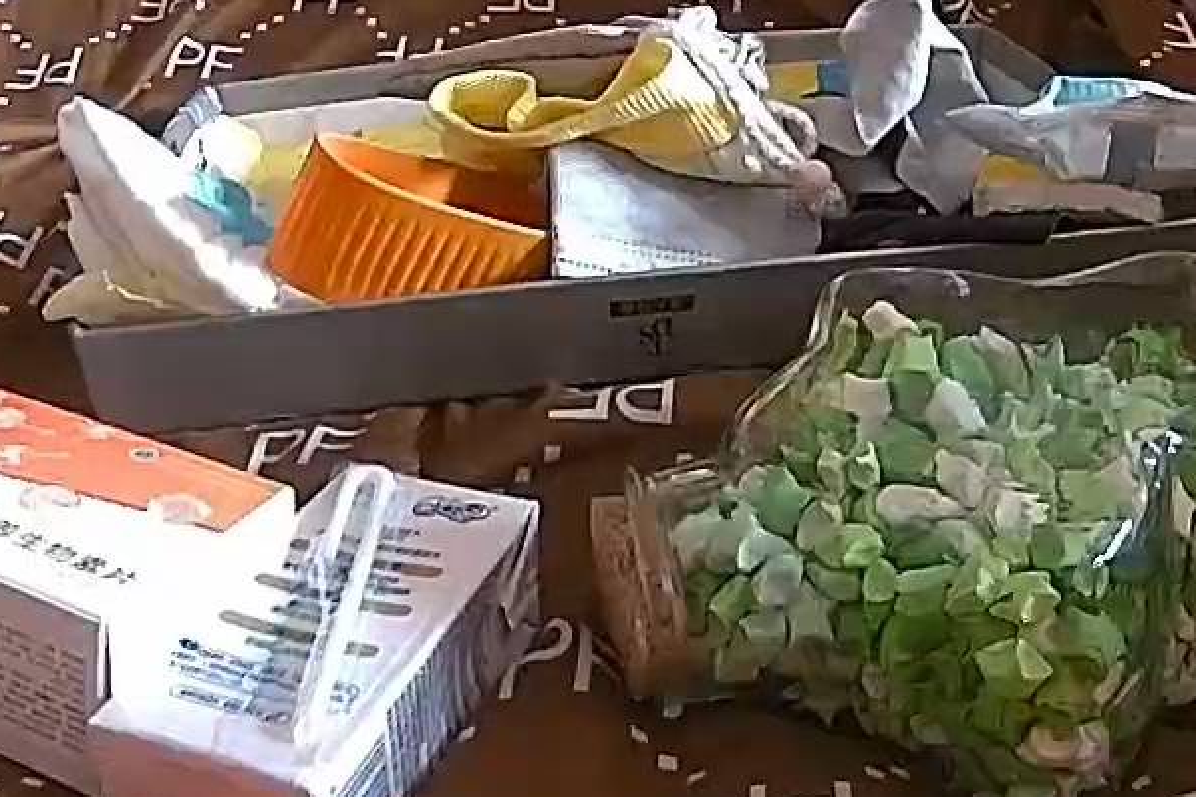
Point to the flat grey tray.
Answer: (438, 338)
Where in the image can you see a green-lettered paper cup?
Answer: Not in view
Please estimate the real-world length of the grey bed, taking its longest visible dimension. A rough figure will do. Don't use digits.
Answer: No grey bed in view
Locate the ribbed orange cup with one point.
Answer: (388, 231)
